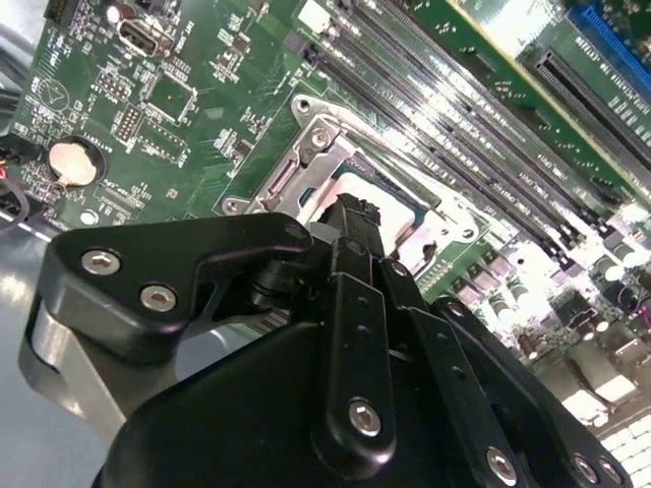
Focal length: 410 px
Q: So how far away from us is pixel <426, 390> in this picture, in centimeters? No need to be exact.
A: 8 cm.
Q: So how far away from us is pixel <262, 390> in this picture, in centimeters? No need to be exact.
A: 7 cm.
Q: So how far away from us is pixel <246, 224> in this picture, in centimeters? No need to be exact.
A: 10 cm.
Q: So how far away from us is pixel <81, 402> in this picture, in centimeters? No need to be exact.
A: 7 cm.
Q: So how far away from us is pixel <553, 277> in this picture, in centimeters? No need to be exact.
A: 20 cm.
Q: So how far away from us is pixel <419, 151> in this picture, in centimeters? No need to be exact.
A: 17 cm.
